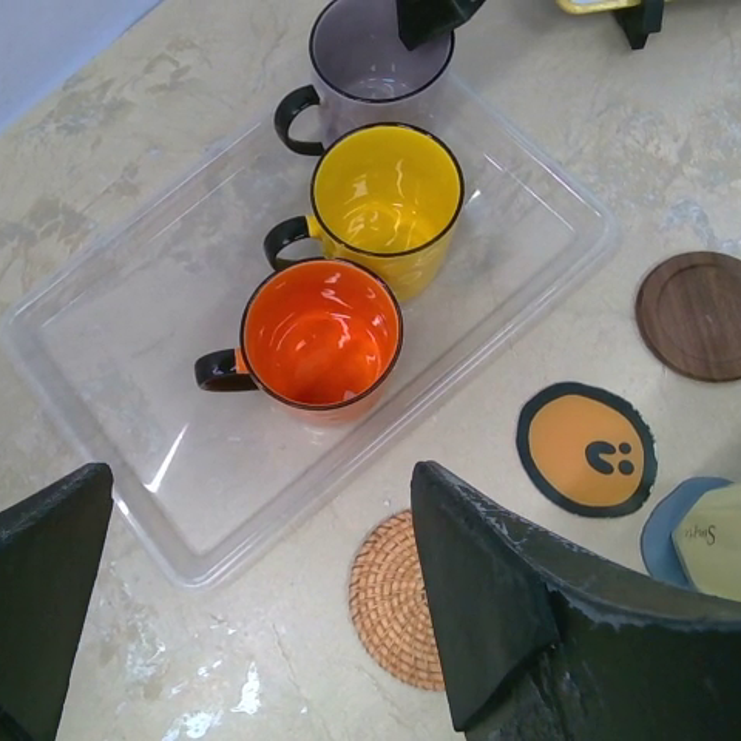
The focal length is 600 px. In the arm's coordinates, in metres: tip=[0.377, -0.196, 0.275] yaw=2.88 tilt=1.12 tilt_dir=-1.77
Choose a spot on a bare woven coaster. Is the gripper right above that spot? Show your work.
Bare woven coaster: pixel (389, 613)
Spot straight below the gripper: (326, 524)
Error right in the picture ≈ 0.038 m
Error up in the picture ≈ -0.054 m
Picture right, in the arm's axes = (cos(yaw), sin(yaw)) = (cos(2.88), sin(2.88)) = (-0.966, 0.259)
Picture up, in the arm's axes = (-sin(yaw), cos(yaw)) = (-0.259, -0.966)
Move = error right × picture right + error up × picture up = 0.038 × (-0.966, 0.259) + (-0.054) × (-0.259, -0.966) = (-0.023, 0.062) m
Goal = tip + move = (0.377, -0.196) + (-0.023, 0.062) = (0.354, -0.134) m
Length of the move = √((-0.023)² + 0.062²) = 0.066 m
Lined up (within 0.02 m)? 0.066 ≥ 0.02, so no
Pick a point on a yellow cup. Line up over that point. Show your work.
Yellow cup: pixel (386, 189)
Spot straight below the gripper: (326, 524)
Error right in the picture ≈ 0.047 m
Error up in the picture ≈ 0.218 m
Picture right, in the arm's axes = (cos(yaw), sin(yaw)) = (cos(2.88), sin(2.88)) = (-0.966, 0.259)
Picture up, in the arm's axes = (-sin(yaw), cos(yaw)) = (-0.259, -0.966)
Move = error right × picture right + error up × picture up = 0.047 × (-0.966, 0.259) + 0.218 × (-0.259, -0.966) = (-0.102, -0.198) m
Goal = tip + move = (0.377, -0.196) + (-0.102, -0.198) = (0.275, -0.394) m
Length of the move = √((-0.102)² + (-0.198)²) = 0.223 m
Already lined up (within 0.02 m)? 0.223 ≥ 0.02, so no
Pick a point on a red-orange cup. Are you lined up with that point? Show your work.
Red-orange cup: pixel (321, 324)
Spot straight below the gripper: (326, 524)
Error right in the picture ≈ 0.001 m
Error up in the picture ≈ 0.128 m
Picture right, in the arm's axes = (cos(yaw), sin(yaw)) = (cos(2.88), sin(2.88)) = (-0.966, 0.259)
Picture up, in the arm's axes = (-sin(yaw), cos(yaw)) = (-0.259, -0.966)
Move = error right × picture right + error up × picture up = 0.001 × (-0.966, 0.259) + 0.128 × (-0.259, -0.966) = (-0.034, -0.123) m
Goal = tip + move = (0.377, -0.196) + (-0.034, -0.123) = (0.343, -0.319) m
Length of the move = √((-0.034)² + (-0.123)²) = 0.128 m
Lined up (within 0.02 m)? 0.128 ≥ 0.02, so no
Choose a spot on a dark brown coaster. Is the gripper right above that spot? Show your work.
Dark brown coaster: pixel (706, 304)
Spot straight below the gripper: (326, 524)
Error right in the picture ≈ 0.254 m
Error up in the picture ≈ 0.138 m
Picture right, in the arm's axes = (cos(yaw), sin(yaw)) = (cos(2.88), sin(2.88)) = (-0.966, 0.259)
Picture up, in the arm's axes = (-sin(yaw), cos(yaw)) = (-0.259, -0.966)
Move = error right × picture right + error up × picture up = 0.254 × (-0.966, 0.259) + 0.138 × (-0.259, -0.966) = (-0.281, -0.068) m
Goal = tip + move = (0.377, -0.196) + (-0.281, -0.068) = (0.096, -0.264) m
Length of the move = √((-0.281)² + (-0.068)²) = 0.289 m
Lined up (within 0.02 m)? 0.289 ≥ 0.02, so no
